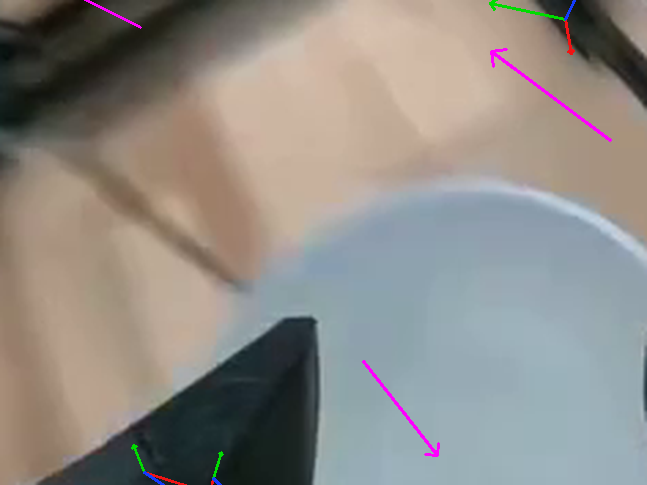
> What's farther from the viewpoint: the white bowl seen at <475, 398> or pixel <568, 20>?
pixel <568, 20>
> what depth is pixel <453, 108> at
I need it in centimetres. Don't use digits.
forty-seven centimetres
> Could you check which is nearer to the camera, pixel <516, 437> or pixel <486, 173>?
pixel <516, 437>
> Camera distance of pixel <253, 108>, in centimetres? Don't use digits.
fifty-two centimetres
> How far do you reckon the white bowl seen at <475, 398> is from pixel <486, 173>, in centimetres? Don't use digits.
fifteen centimetres
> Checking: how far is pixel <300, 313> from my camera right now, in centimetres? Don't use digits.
twenty-seven centimetres
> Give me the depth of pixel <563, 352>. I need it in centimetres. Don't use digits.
twenty-six centimetres
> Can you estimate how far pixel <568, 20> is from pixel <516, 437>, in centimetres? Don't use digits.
twenty-six centimetres
